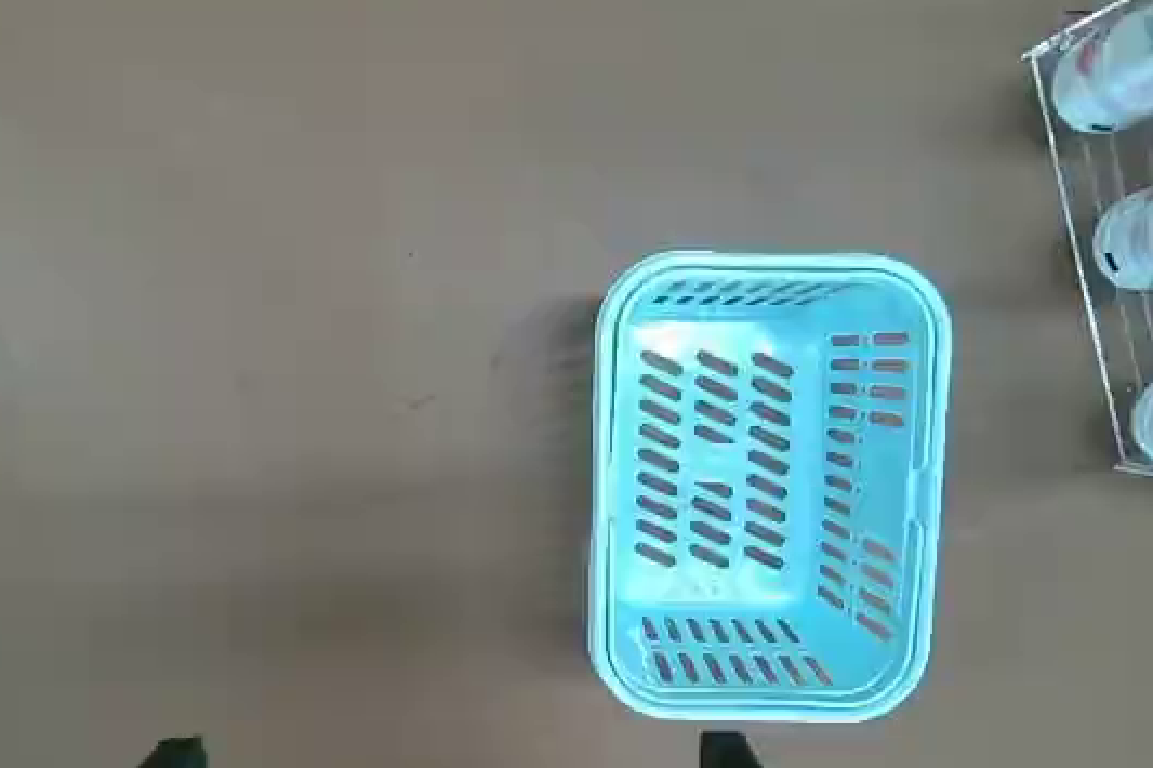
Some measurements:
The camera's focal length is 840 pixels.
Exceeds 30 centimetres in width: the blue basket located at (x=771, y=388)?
No.
